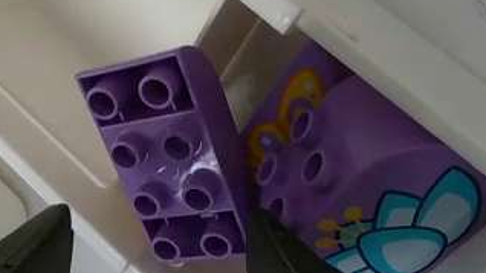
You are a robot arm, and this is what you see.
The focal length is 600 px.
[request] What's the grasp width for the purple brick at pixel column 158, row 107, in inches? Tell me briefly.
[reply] The width across the purple brick at pixel column 158, row 107 works out to 1.3 inches.
